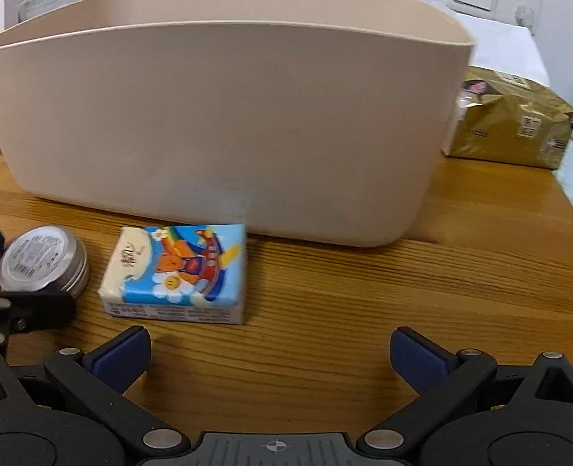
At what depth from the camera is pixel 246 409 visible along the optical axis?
0.135 metres

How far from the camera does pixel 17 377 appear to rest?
0.069 m

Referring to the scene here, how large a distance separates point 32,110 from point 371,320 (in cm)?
20.0

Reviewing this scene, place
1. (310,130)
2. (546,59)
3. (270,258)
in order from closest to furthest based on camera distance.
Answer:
(310,130) < (270,258) < (546,59)

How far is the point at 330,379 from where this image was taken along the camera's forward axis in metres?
0.147

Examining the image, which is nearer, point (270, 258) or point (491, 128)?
point (270, 258)

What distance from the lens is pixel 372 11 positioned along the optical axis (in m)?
0.262

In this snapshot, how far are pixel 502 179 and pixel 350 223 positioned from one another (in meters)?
0.177

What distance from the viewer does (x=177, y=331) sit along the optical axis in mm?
159

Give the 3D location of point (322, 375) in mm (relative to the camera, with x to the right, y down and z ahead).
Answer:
(15, 59, 148)

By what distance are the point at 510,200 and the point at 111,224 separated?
0.911 feet

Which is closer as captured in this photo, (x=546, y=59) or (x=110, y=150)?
(x=110, y=150)

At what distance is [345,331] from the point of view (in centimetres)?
16.5

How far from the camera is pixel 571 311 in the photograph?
0.173 meters

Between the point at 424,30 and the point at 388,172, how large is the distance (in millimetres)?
150

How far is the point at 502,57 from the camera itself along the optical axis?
288 millimetres

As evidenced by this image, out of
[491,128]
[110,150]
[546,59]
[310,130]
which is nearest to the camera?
[310,130]

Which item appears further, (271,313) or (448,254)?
(448,254)

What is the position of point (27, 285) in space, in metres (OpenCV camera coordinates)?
(-0.125, 0.024, 0.149)

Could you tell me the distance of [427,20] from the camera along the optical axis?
22.2cm

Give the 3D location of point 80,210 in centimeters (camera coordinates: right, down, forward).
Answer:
(-13.4, -1.5, 21.8)

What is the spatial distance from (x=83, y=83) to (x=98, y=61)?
0.050 feet

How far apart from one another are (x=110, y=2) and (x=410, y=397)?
1.240 feet
